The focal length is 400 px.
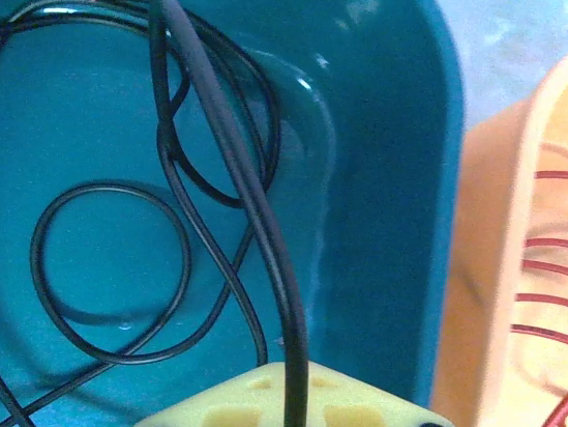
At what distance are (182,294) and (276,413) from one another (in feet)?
0.28

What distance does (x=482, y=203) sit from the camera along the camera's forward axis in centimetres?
12.4

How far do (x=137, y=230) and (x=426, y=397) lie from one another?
0.11 m

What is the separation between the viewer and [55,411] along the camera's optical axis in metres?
0.14

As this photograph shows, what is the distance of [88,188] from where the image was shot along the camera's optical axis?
14.1 centimetres

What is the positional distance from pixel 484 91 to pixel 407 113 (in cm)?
8.8

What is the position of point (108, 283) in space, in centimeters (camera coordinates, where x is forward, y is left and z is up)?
(14.3, 6.3, -2.5)

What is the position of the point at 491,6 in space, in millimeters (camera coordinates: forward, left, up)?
(189, -98, 97)

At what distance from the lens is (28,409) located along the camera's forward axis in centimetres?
13.2

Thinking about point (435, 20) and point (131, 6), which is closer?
point (435, 20)

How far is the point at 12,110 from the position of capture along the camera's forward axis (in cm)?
13.8

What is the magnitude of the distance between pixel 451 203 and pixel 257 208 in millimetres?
71

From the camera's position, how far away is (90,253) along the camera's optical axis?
0.466 ft

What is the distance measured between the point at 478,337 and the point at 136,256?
11.4cm

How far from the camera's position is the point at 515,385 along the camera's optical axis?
0.17 m

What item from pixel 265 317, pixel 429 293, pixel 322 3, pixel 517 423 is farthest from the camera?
pixel 517 423

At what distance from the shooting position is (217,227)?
15.2cm

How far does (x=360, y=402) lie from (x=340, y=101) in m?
0.11

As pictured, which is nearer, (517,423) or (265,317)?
(265,317)

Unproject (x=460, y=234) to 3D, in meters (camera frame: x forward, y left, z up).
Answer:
(0.133, -0.058, -0.007)

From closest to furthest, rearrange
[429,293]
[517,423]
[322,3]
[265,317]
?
[429,293]
[322,3]
[265,317]
[517,423]

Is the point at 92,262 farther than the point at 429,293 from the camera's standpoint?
Yes

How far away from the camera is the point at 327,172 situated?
159 millimetres
